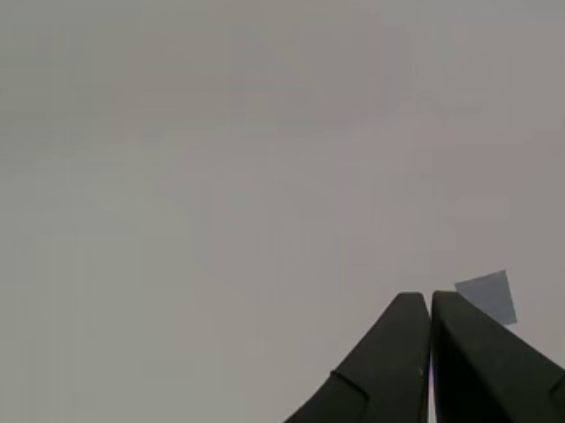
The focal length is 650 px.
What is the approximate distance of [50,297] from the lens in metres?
0.359

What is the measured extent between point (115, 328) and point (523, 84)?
0.783 feet

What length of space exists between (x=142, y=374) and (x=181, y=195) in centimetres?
9.3

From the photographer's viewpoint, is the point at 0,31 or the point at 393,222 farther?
the point at 0,31

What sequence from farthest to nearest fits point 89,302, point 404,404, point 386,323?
1. point 89,302
2. point 386,323
3. point 404,404

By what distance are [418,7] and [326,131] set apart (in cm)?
7.8

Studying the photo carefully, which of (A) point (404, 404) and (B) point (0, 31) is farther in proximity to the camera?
(B) point (0, 31)

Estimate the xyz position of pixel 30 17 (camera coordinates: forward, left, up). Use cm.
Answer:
(38.6, 14.2, 11.1)

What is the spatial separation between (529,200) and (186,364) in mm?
187

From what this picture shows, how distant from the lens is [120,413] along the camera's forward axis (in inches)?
13.32

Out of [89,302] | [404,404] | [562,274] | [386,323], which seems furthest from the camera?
[89,302]

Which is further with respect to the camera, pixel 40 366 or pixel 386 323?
pixel 40 366

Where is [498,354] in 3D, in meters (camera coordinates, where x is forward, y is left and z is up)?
(0.076, -0.026, -0.017)

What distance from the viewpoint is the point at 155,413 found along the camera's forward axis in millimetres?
333

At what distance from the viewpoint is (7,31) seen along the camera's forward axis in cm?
38.9

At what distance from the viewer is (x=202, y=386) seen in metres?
0.327

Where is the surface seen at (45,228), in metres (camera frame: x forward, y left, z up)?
(0.365, 0.126, -0.009)

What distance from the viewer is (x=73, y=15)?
37.8 centimetres

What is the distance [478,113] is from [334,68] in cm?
7.7

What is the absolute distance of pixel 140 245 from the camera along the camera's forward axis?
0.347m

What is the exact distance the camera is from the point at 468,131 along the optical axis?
0.988ft

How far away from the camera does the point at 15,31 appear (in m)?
0.388
